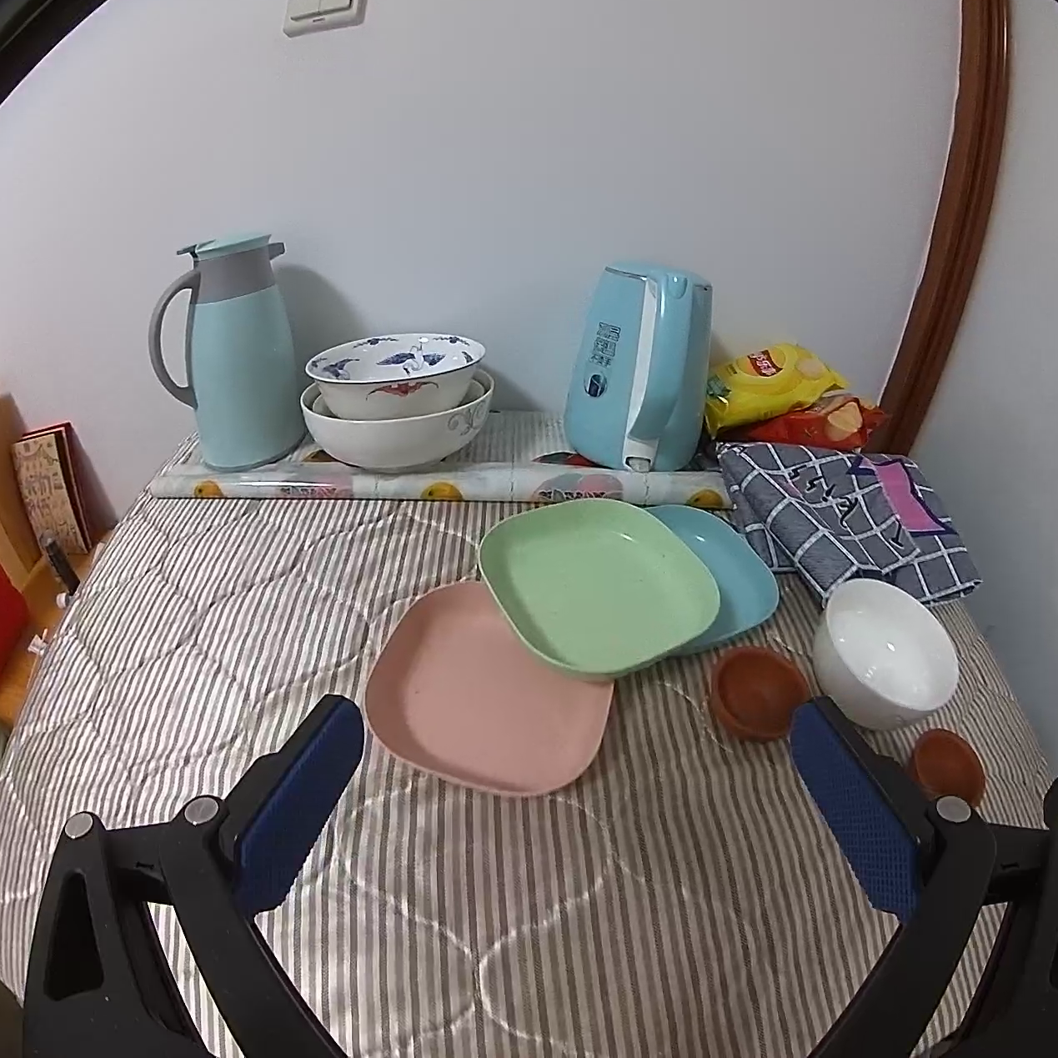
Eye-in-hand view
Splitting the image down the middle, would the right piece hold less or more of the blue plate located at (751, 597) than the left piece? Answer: more
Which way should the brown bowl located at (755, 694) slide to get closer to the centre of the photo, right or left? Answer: left
